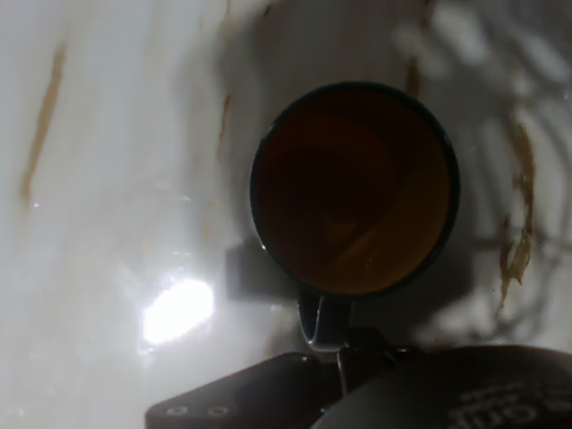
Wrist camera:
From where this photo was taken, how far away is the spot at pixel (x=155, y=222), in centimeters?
approximately 29cm
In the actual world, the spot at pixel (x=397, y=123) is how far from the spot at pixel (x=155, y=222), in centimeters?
approximately 14cm
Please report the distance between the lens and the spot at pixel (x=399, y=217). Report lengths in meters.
approximately 0.27m
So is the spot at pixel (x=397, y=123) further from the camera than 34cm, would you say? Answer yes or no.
no
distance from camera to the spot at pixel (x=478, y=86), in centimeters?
approximately 32cm
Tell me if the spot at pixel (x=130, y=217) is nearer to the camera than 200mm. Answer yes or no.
no
